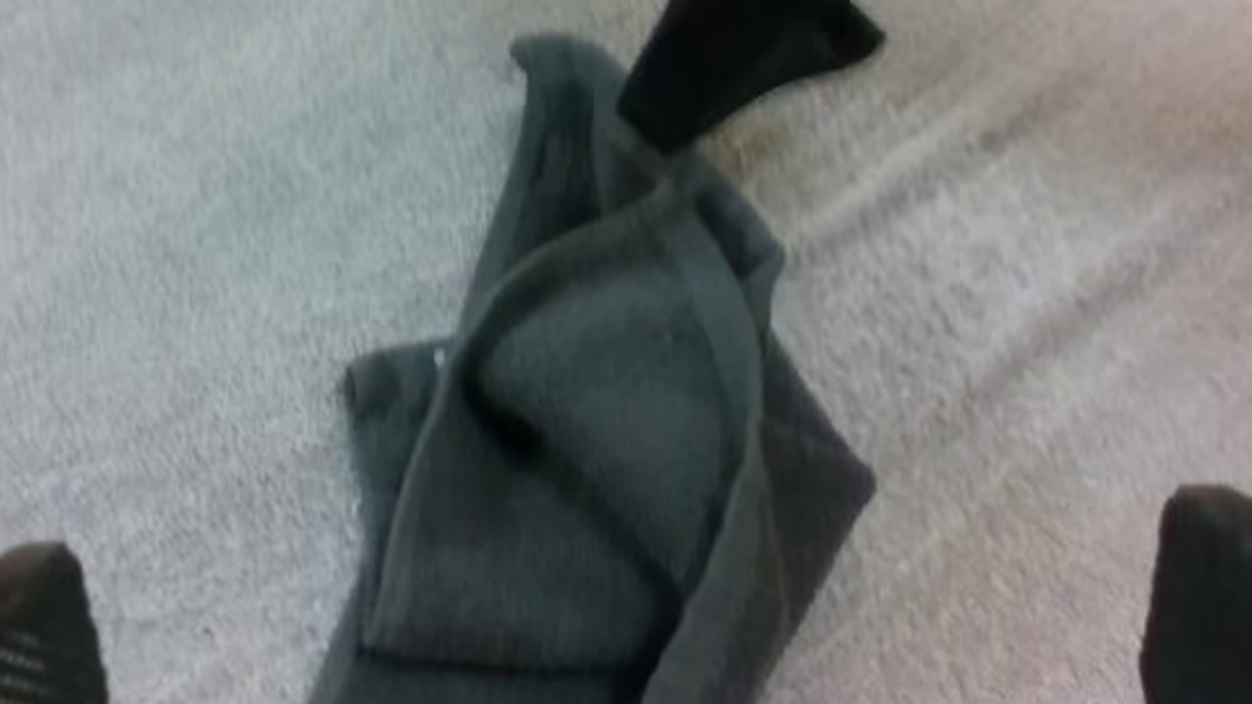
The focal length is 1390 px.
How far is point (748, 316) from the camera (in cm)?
44.0
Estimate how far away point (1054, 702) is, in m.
0.403
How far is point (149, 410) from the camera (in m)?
0.412
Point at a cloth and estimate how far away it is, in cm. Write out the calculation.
Location: (615, 499)
Endpoints: (360, 362), (810, 596)
Apparent size = sqrt((810 - 360)^2 + (596 - 362)^2) = 507 px
Physical size ≈ 15.1 cm
Depth = focal length * physical size / apparent size = 1390 * 15.1 / 507 = 41.4 cm
